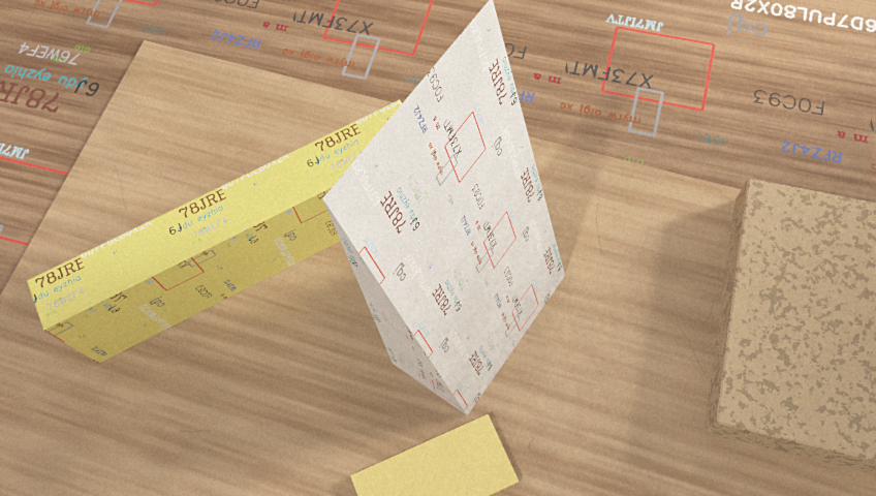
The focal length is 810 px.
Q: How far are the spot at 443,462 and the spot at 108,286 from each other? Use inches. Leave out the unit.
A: 6.4
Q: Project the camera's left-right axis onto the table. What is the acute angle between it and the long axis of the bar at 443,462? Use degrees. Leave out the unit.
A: 23
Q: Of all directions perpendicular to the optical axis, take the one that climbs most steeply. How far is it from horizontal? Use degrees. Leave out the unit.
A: 24
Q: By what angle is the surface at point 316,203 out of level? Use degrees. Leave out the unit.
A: 90
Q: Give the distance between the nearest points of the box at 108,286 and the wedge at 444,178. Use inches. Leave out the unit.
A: 1.4
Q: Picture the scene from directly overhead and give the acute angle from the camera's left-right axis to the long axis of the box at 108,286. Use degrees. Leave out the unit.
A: 28
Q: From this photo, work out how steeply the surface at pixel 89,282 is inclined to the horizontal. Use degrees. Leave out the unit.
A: 0
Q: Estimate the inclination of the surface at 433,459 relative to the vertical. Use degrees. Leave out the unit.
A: 90
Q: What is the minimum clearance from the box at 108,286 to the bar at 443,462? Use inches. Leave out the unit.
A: 4.2
